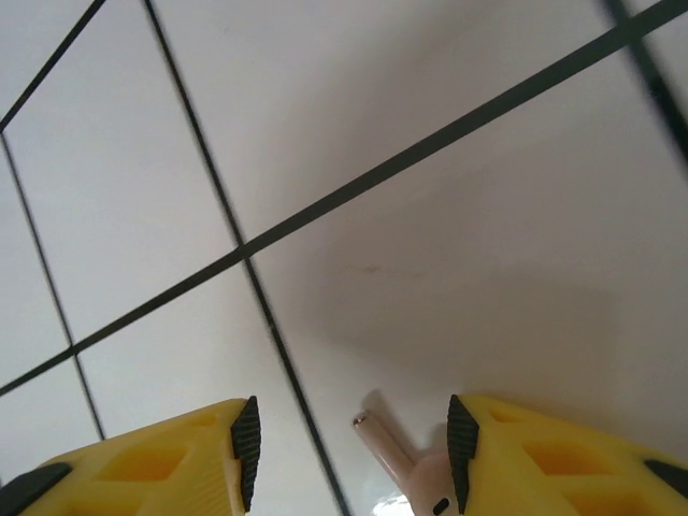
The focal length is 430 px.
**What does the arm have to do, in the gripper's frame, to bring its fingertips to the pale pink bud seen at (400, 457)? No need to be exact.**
Right 12mm, down 17mm, forward 4mm

